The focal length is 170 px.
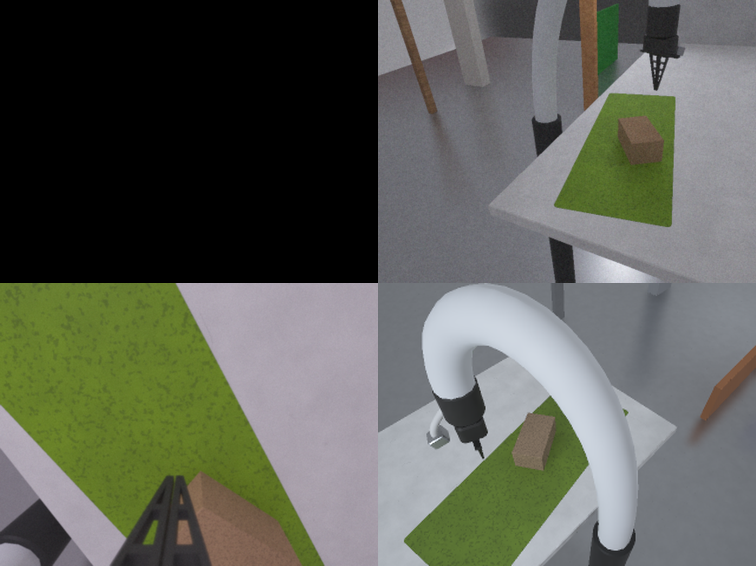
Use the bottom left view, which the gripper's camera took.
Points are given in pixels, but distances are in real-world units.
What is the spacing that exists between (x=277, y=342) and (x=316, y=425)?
10.0 centimetres

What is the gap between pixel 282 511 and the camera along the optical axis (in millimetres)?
231

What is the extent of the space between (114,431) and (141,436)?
0.103 feet

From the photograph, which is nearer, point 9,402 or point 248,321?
point 248,321

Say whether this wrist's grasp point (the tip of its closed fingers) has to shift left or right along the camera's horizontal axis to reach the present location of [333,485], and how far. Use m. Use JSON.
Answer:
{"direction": "right", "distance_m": 0.187}

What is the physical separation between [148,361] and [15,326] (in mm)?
131

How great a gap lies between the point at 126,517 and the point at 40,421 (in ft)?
0.531

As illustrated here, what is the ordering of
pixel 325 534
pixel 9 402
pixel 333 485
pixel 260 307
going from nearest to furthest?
1. pixel 260 307
2. pixel 9 402
3. pixel 333 485
4. pixel 325 534

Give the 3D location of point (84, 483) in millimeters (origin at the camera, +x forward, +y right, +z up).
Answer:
(225, -135, -76)

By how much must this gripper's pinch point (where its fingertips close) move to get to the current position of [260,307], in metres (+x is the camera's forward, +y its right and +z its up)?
(0.064, 0.073, 0.137)

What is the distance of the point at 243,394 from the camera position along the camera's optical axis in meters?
0.184

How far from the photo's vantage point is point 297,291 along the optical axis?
15.5cm

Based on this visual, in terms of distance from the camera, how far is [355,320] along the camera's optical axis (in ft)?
0.525

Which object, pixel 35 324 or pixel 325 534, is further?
pixel 325 534

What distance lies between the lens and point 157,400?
7.42 inches

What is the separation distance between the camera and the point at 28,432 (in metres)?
0.205

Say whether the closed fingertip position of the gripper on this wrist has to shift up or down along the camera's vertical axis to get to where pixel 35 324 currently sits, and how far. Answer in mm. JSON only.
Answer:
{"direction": "up", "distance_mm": 126}

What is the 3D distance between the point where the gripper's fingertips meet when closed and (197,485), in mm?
109

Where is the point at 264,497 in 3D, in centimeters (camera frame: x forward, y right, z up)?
(22.5, 9.7, -9.4)

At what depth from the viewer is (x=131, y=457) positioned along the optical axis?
0.693ft

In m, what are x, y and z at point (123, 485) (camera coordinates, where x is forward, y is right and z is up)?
(0.224, -0.084, -0.078)

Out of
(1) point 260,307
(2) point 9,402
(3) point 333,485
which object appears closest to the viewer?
(1) point 260,307

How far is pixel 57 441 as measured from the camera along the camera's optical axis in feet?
0.681

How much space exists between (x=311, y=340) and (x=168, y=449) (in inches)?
7.20

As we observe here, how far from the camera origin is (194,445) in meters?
0.204

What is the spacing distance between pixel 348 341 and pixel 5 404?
14.21 inches

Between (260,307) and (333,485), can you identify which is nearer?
(260,307)
